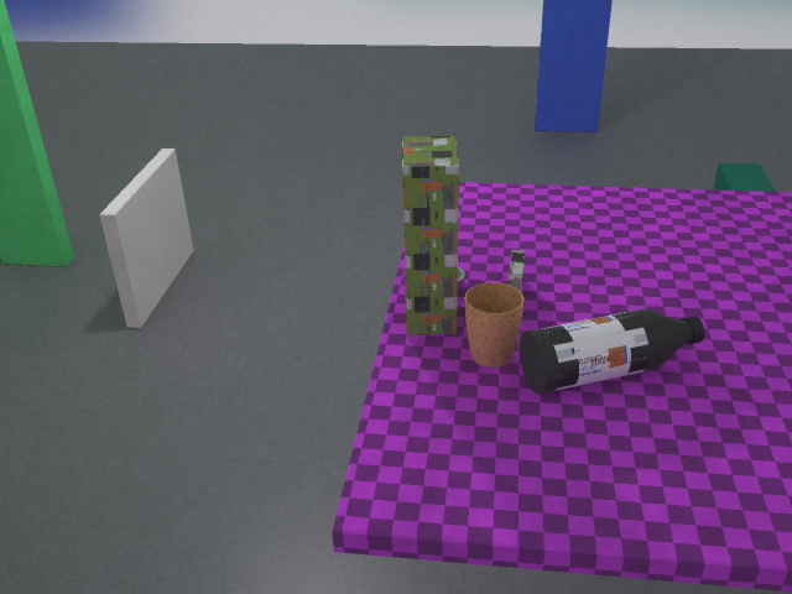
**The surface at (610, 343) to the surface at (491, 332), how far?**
Roughly 12.4 centimeters.

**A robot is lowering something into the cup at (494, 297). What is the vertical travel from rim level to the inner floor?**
Roughly 7.3 centimeters.

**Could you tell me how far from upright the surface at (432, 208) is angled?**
Roughly 0 deg.

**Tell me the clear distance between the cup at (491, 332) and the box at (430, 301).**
Roughly 2.5 centimeters.

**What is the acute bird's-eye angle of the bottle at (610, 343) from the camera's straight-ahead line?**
Roughly 75 deg.

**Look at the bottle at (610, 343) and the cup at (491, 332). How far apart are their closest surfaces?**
Roughly 0.9 centimeters.

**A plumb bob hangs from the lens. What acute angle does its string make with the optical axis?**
Roughly 57 deg.

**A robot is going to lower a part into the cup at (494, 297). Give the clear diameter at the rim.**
Roughly 6.0 centimeters.

